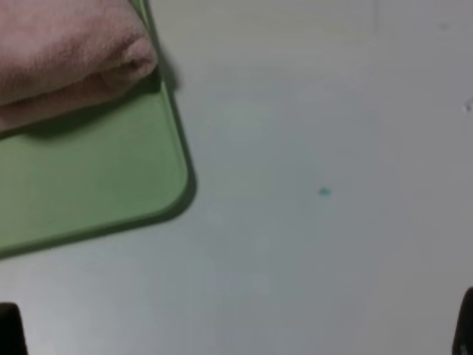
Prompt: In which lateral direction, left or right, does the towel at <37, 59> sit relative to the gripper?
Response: left

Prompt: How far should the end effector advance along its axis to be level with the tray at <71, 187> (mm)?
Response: 257 millimeters

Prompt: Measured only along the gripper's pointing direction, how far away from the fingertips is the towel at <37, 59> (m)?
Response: 0.273 meters

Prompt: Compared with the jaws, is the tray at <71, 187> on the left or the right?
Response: left

